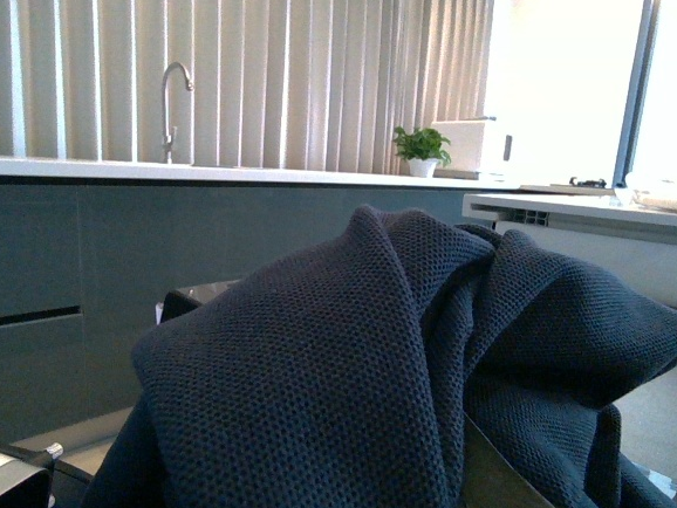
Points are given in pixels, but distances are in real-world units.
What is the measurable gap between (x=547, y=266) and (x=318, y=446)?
56 mm

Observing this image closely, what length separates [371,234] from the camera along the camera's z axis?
0.083 metres

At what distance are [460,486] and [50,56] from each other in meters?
1.801

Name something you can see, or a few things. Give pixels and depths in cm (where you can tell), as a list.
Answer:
- potted plant (423, 148)
- knit clothes (307, 395): 6.5 cm
- faucet (168, 139)

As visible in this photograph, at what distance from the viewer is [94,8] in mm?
1516

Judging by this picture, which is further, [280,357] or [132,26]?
[132,26]

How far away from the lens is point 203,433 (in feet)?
0.208

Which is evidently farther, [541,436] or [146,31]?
[146,31]

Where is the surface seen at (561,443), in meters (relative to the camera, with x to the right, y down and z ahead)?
(0.043, 0.037, 0.090)

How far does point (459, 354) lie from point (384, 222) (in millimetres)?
28

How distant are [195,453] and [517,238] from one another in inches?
2.76

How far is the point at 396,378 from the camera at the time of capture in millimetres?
66

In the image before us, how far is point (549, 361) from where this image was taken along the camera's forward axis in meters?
0.091

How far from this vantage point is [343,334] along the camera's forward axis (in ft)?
0.227

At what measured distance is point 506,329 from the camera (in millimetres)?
90

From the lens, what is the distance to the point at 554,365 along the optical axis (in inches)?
3.59

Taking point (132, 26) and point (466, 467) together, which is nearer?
point (466, 467)

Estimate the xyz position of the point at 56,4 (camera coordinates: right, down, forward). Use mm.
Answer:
(-885, -786, 1441)
